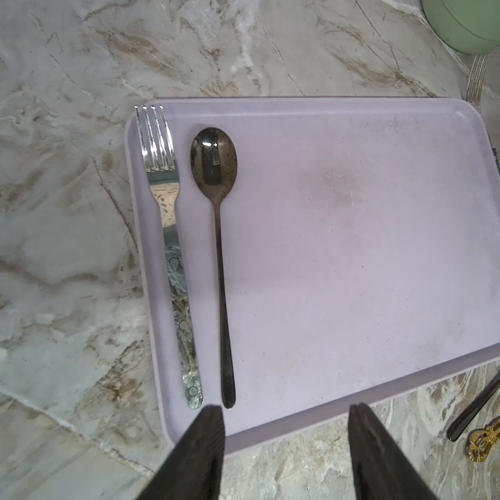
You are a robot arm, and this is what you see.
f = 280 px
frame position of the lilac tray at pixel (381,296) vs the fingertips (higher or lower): higher
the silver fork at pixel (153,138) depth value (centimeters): 23
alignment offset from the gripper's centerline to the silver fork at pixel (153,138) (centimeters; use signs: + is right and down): (-11, -7)
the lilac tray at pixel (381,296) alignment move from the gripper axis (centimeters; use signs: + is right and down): (9, 6)
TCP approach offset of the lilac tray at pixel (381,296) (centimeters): 16
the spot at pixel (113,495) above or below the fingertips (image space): below
